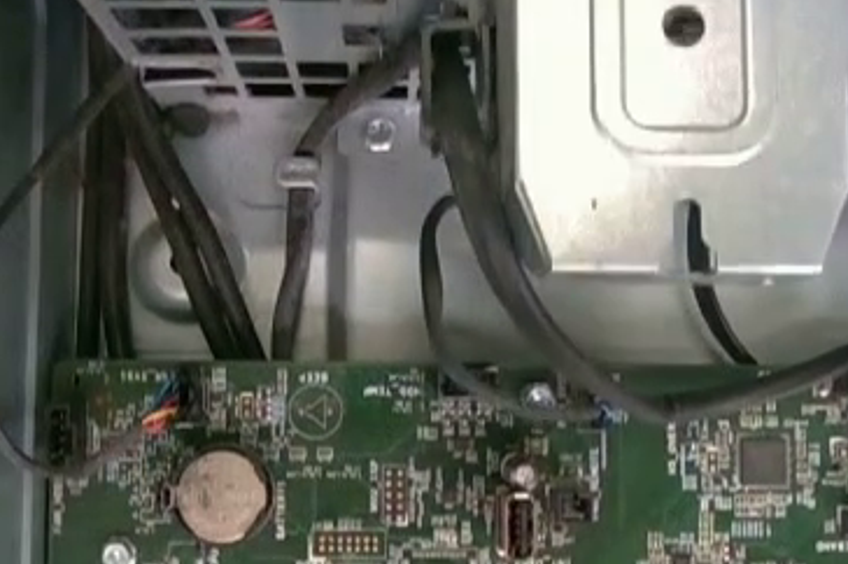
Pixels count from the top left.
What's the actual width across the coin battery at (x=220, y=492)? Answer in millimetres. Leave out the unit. 21
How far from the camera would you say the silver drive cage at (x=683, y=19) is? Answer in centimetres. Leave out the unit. 13.4
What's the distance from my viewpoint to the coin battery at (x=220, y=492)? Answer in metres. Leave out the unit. 0.203
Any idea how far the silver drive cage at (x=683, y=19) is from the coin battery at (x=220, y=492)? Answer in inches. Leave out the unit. 5.2
